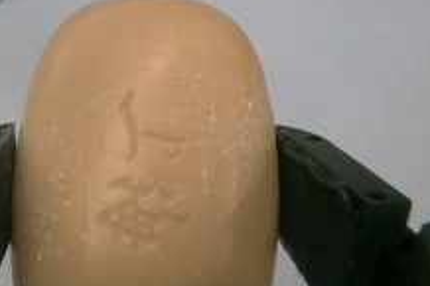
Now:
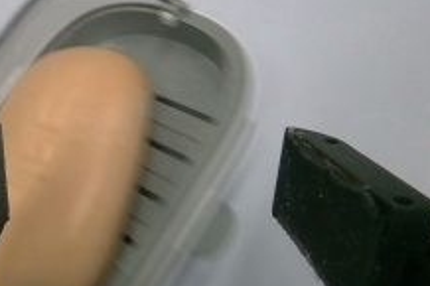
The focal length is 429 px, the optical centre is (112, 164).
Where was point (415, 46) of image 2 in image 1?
out of view
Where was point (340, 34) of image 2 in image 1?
out of view
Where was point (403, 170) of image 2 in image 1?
out of view
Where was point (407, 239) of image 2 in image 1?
on the gripper
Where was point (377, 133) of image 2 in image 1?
out of view
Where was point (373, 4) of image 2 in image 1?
out of view
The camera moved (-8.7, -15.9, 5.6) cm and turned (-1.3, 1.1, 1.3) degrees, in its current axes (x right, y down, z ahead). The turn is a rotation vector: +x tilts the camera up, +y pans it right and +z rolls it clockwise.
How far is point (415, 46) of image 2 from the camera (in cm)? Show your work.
Match in image 1: out of view, so can't triangulate
Estimated depth ≈ 19.2 cm
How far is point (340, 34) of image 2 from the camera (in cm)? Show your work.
Match in image 1: out of view, so can't triangulate
Estimated depth ≈ 19.6 cm
